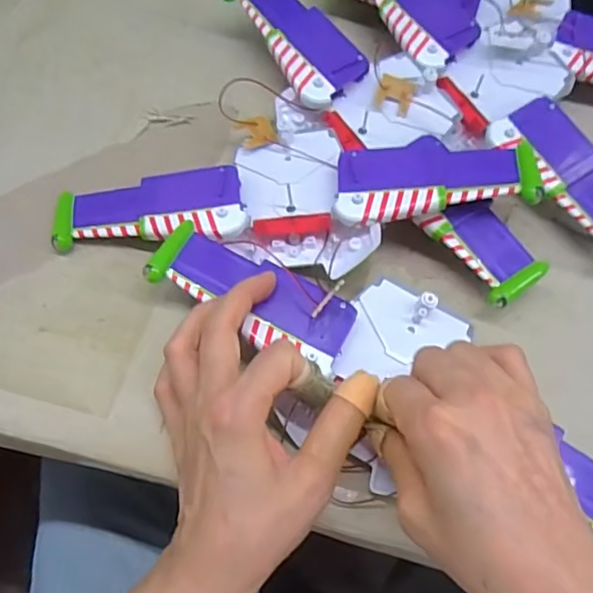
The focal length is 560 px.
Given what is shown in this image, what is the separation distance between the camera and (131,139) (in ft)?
1.298

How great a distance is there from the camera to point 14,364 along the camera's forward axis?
32.5 cm

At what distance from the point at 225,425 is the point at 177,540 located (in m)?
0.060

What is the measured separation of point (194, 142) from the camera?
400 mm

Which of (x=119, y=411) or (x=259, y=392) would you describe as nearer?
(x=259, y=392)

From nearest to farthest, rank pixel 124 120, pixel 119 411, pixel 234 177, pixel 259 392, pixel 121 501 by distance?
1. pixel 259 392
2. pixel 119 411
3. pixel 234 177
4. pixel 124 120
5. pixel 121 501

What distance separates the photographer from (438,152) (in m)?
0.355

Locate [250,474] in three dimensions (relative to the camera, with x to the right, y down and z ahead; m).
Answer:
(-0.020, 0.078, 0.247)

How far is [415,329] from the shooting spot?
1.076 feet

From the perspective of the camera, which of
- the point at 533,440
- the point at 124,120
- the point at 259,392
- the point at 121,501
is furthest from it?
the point at 121,501

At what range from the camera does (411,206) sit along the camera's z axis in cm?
33.5

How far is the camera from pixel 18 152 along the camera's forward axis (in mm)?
379

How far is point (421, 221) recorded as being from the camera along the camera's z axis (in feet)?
1.165

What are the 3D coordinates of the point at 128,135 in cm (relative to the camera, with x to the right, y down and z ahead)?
(-11.9, -11.4, 39.6)

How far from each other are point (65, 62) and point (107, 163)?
0.105m

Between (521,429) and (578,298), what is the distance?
174 millimetres

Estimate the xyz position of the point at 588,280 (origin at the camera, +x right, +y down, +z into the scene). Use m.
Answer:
(0.193, -0.010, 0.370)

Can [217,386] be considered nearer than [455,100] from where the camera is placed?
Yes

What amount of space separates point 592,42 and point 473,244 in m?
0.201

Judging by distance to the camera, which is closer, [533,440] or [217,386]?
[533,440]

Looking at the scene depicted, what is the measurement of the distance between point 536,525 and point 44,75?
16.85 inches

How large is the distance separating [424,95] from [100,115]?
0.229 metres

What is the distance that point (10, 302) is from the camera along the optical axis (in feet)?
1.123
